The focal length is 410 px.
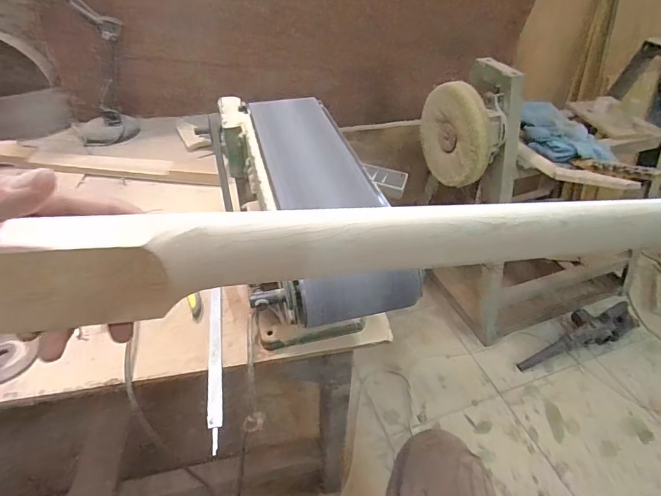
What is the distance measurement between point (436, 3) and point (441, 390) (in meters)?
1.151

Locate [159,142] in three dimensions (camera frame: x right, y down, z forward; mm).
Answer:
(-438, -271, 1056)

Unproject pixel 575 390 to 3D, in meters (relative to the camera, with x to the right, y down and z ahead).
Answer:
(0.770, 0.447, 1.288)

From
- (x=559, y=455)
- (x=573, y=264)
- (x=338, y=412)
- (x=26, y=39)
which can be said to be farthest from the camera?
(x=573, y=264)

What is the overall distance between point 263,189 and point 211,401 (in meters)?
0.293

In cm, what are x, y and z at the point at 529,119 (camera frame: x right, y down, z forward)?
(58.5, -37.9, 120.6)

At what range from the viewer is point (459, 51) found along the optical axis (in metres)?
1.270

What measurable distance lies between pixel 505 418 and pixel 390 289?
3.653 feet

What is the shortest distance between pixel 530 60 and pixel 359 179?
5.460 ft

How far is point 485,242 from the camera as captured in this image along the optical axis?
28.0 centimetres

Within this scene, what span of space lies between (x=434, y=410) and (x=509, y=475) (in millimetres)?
250

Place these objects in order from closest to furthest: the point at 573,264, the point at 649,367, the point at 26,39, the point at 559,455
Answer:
the point at 26,39, the point at 559,455, the point at 649,367, the point at 573,264

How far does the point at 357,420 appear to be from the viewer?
123.3cm

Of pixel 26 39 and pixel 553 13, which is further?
pixel 553 13

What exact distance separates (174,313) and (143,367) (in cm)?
9.2

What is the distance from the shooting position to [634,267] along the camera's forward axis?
5.030 ft

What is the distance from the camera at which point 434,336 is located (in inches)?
57.47

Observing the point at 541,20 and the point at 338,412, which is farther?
the point at 541,20

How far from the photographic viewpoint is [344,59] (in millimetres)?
1227

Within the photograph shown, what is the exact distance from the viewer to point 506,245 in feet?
0.941

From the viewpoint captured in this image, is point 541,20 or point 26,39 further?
point 541,20

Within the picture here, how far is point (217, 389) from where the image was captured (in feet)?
1.793

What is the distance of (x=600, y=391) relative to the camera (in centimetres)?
128.8
